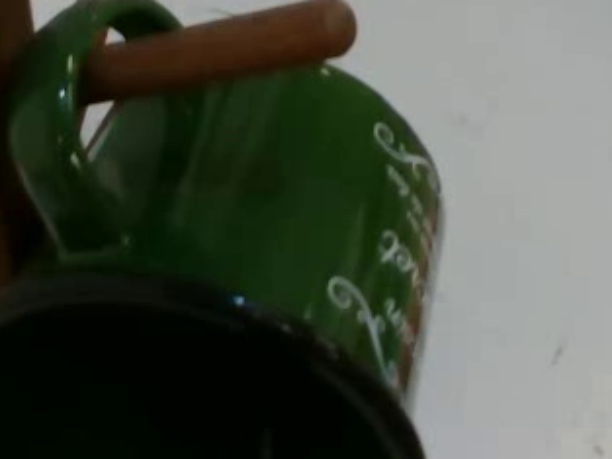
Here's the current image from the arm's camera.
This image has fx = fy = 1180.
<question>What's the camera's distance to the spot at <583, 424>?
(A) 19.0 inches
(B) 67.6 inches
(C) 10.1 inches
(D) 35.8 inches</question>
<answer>A</answer>
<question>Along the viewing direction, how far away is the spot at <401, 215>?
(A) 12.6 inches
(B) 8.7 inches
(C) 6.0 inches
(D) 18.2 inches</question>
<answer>B</answer>
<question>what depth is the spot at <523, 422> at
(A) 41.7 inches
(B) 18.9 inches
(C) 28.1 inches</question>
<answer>B</answer>
